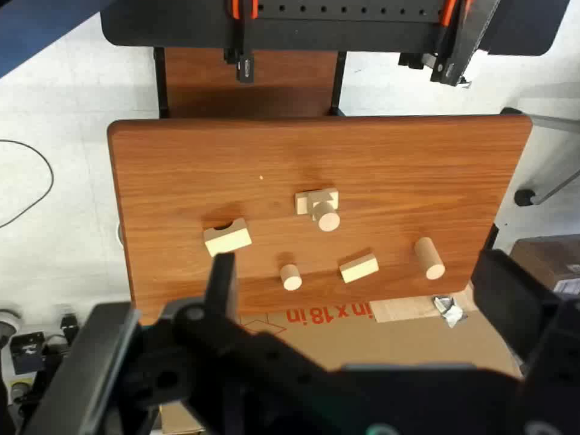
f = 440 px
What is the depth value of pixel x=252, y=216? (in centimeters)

65.3 centimeters.

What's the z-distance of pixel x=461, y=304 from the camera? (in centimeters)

90.8 centimeters.

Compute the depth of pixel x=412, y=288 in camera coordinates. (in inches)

33.4 inches.

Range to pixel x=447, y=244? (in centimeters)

79.4 centimeters.

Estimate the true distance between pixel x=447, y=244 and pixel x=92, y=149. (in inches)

41.2 inches.

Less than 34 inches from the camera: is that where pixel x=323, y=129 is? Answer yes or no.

Yes.

